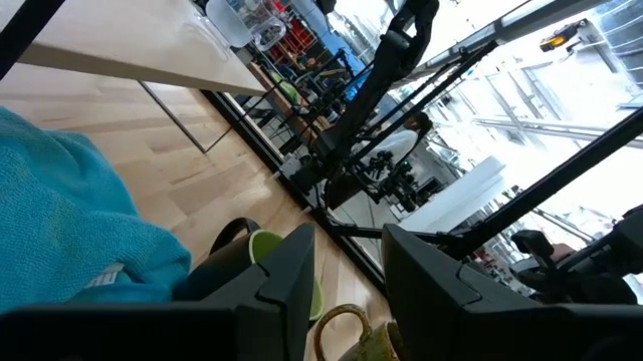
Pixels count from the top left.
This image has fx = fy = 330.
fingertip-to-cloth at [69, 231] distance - 0.21 meters
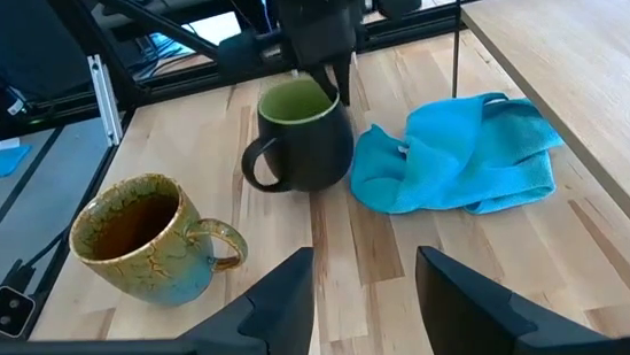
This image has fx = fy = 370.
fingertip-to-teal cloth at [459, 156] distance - 0.34 meters
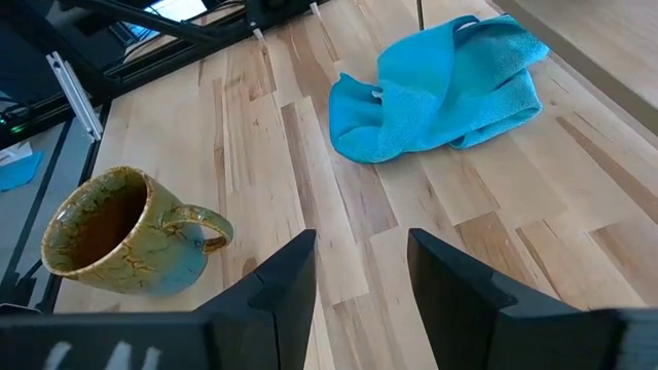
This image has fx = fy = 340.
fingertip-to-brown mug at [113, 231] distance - 0.31 meters
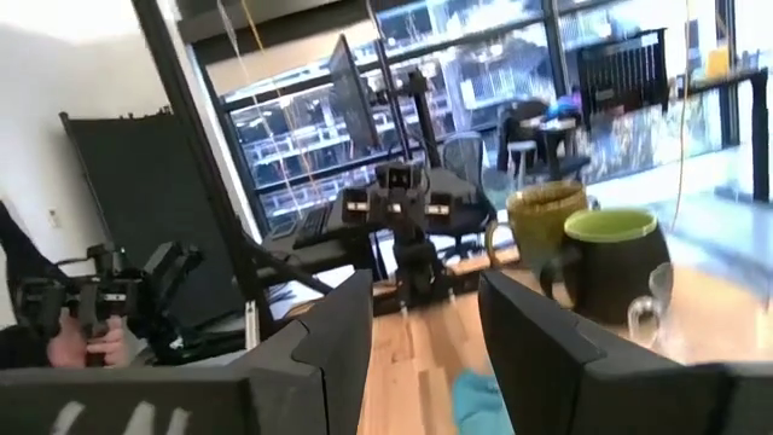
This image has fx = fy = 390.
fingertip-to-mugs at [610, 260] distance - 0.32 meters
